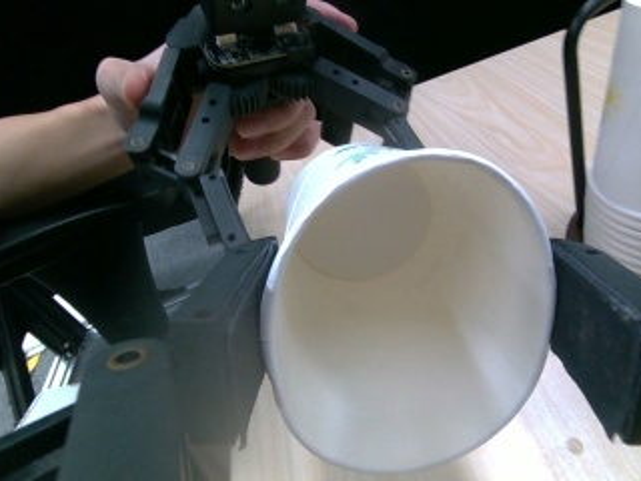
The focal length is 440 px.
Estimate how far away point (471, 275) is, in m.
0.12
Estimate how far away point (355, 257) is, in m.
0.16
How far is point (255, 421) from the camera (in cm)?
22.3
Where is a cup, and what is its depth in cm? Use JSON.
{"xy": [407, 299], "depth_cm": 14.5}
